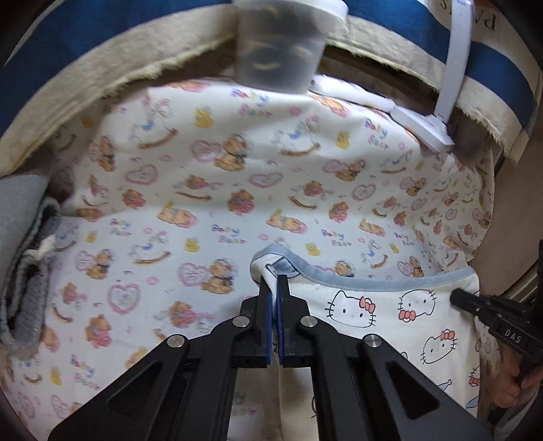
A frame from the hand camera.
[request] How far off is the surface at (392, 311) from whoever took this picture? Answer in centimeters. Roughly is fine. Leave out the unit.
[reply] 13
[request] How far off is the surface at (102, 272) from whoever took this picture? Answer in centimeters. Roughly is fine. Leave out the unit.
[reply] 16
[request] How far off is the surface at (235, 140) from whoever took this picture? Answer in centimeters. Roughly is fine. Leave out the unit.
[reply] 17
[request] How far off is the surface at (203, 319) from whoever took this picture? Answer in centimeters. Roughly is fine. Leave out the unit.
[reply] 16
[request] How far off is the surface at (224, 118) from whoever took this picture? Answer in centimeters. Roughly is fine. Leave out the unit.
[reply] 15
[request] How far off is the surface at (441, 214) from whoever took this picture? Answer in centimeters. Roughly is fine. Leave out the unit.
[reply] 32
